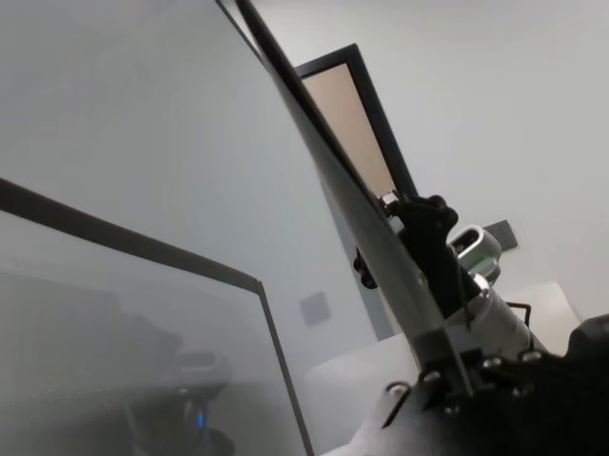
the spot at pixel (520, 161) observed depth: 1739 mm
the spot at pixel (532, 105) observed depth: 1772 mm
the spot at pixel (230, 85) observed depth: 650 mm
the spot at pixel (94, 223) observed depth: 281 mm
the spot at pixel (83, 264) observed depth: 260 mm
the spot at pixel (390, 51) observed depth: 1916 mm
